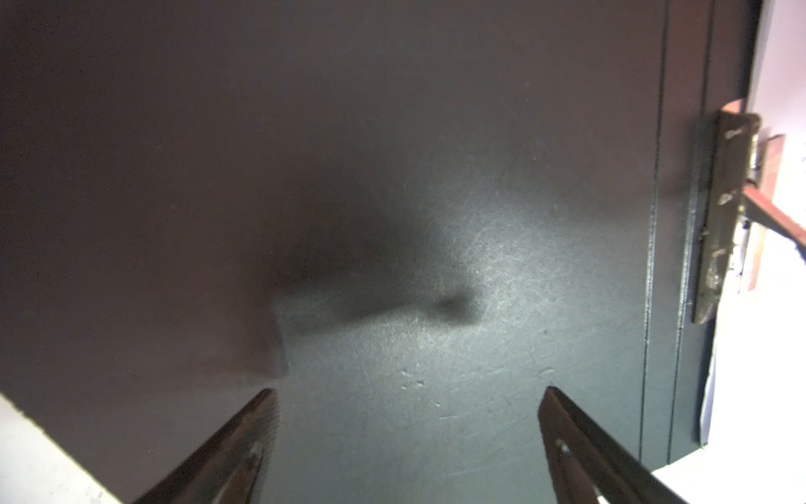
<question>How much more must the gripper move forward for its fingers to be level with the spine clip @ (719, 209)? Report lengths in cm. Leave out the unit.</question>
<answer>5.0</answer>
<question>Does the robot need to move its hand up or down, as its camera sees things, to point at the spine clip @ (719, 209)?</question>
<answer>up</answer>
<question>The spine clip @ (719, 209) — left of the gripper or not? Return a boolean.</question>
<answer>False</answer>
